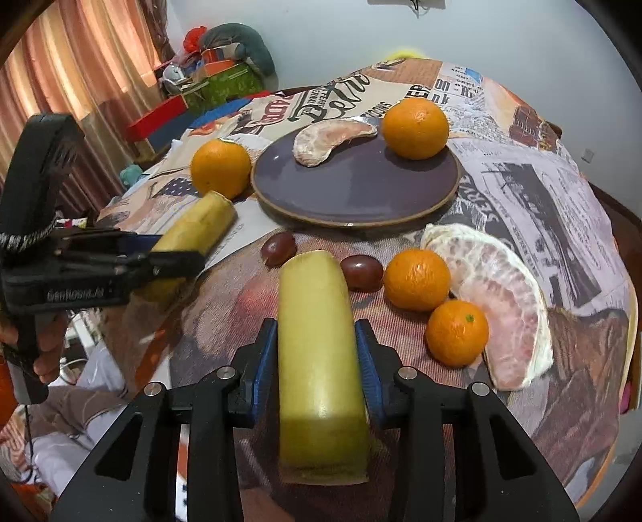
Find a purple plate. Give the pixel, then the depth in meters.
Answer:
[357, 192], 0.197 meters

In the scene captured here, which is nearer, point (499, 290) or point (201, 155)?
point (499, 290)

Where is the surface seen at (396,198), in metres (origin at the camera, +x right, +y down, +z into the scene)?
(0.065, -0.054, 0.184)

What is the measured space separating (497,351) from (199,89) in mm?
1762

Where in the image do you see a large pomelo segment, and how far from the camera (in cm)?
[502,297], 10.6 cm

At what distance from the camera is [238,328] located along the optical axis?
0.138 meters

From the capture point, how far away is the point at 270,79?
1376 mm

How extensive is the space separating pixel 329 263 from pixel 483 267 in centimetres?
9.0

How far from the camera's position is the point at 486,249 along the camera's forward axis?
121 millimetres

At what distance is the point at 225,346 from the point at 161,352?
0.051 metres

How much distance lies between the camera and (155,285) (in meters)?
0.142

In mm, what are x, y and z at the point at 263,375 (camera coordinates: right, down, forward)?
(-18, 38, 80)

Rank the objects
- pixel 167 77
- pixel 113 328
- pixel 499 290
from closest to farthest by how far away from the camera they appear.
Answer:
pixel 499 290, pixel 113 328, pixel 167 77

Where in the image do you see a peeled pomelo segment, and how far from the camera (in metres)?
(329, 138), 0.235 metres

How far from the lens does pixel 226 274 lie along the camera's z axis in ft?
0.551

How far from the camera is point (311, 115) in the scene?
1.040 feet

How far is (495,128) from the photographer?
256 millimetres

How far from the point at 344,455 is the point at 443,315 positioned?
75 millimetres

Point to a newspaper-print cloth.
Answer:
(542, 192)

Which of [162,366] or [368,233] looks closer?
[162,366]

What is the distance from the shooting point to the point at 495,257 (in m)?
0.116
